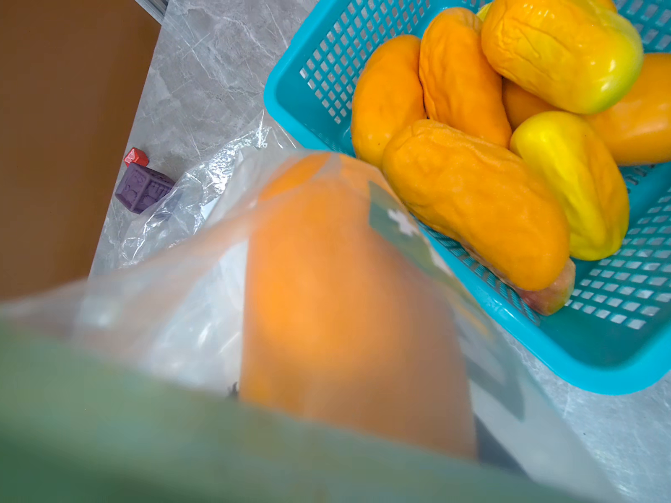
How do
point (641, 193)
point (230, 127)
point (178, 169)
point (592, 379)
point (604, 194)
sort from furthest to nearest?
point (178, 169) > point (230, 127) > point (641, 193) > point (604, 194) > point (592, 379)

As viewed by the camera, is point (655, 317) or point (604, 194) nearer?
point (655, 317)

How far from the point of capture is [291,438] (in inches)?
2.93

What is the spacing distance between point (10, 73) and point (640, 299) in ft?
2.472

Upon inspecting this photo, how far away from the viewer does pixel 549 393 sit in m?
0.245

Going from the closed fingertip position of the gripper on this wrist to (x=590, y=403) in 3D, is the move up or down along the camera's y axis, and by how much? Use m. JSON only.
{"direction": "down", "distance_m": 0.071}

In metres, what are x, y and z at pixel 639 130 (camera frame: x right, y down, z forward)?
(0.225, -0.083, 0.200)

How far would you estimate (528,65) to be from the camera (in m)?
0.198

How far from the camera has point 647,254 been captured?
0.196m

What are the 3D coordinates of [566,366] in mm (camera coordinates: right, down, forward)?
(132, 61, 159)

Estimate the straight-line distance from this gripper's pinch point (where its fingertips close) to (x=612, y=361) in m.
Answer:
0.164

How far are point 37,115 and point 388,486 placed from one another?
65.3 centimetres

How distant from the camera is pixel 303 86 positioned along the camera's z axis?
289mm

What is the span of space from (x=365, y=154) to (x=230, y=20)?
0.388 metres

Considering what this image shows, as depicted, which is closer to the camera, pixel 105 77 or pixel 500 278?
pixel 500 278

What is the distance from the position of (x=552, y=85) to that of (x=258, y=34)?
42.1 centimetres

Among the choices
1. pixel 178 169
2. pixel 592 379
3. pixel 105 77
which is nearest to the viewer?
pixel 592 379

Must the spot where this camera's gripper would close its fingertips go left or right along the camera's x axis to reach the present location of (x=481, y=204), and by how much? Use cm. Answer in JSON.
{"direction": "right", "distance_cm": 9.8}

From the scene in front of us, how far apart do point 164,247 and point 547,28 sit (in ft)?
1.625

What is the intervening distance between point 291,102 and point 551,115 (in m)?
0.225

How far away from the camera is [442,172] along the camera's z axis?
0.202 metres

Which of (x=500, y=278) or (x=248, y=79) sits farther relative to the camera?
(x=248, y=79)

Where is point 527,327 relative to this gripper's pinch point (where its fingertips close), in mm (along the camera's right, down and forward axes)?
(113, -6, 72)

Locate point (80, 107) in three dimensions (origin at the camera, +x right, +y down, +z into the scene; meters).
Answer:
(-0.433, -0.229, 0.488)

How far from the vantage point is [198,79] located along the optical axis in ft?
1.551

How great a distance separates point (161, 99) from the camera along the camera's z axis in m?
0.501

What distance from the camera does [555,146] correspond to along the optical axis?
193 mm
